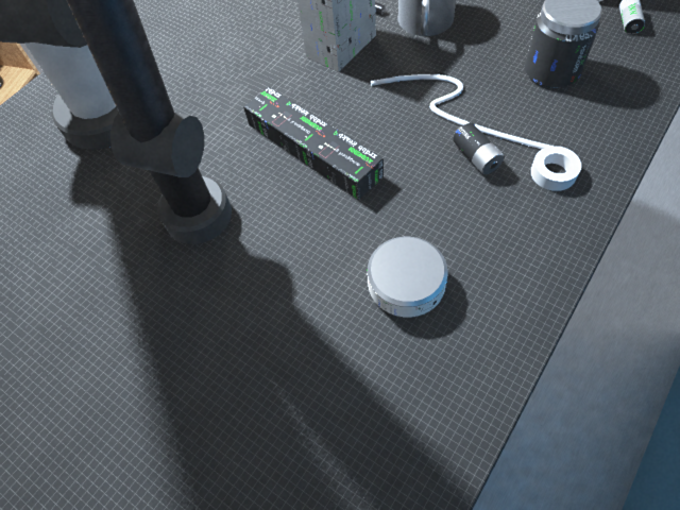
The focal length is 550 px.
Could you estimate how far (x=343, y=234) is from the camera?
2.117 ft

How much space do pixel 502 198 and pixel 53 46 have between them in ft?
1.81

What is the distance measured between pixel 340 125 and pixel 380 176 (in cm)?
10.7

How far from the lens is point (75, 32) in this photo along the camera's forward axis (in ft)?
2.02

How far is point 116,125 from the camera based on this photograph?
1.744 ft

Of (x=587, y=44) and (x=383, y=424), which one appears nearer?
(x=383, y=424)

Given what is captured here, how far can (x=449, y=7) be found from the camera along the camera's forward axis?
0.79 m

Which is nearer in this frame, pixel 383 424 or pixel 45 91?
pixel 383 424

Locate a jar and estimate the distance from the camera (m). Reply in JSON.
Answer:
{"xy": [562, 41], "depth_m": 0.671}

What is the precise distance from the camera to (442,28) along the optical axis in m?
0.81

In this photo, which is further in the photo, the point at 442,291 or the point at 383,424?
the point at 442,291

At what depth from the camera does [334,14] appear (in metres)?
0.71

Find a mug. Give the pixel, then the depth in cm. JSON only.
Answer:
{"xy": [426, 7], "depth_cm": 74.1}

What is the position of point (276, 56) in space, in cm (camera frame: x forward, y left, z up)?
(81.3, 9.4, 29.5)

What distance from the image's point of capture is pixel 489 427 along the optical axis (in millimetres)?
522

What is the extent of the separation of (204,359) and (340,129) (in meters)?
0.35

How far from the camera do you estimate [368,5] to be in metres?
0.76

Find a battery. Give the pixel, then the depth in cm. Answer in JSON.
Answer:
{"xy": [632, 16], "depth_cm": 76.2}

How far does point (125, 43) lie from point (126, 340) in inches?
12.30

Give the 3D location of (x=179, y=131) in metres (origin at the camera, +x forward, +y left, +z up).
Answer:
(0.524, 0.155, 0.119)
